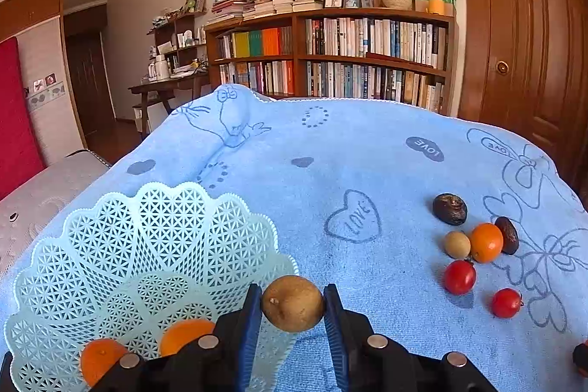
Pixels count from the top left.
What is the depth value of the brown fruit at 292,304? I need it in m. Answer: Approximately 0.105 m.
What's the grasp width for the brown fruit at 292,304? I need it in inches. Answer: Probably around 1.0 in.
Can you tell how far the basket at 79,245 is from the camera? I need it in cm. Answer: Depth: 17.9 cm.
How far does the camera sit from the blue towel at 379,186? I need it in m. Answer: That's 0.303 m.
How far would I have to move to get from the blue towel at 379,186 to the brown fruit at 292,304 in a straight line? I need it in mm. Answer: roughly 239 mm
